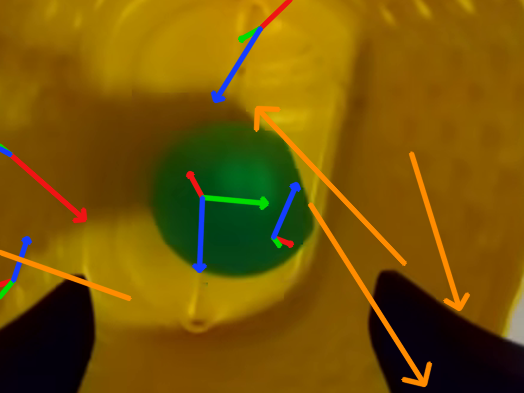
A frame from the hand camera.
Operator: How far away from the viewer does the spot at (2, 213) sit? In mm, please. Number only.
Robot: 140
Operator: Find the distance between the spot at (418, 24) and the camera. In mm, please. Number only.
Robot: 173
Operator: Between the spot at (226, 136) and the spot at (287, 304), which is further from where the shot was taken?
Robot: spot at (287, 304)
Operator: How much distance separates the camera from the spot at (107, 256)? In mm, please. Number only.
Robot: 215
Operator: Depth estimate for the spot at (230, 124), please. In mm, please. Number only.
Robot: 214
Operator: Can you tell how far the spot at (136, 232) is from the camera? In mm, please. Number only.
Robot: 219
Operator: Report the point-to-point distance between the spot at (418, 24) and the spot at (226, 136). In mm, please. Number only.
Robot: 98
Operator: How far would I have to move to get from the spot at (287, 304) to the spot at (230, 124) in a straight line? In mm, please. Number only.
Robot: 100
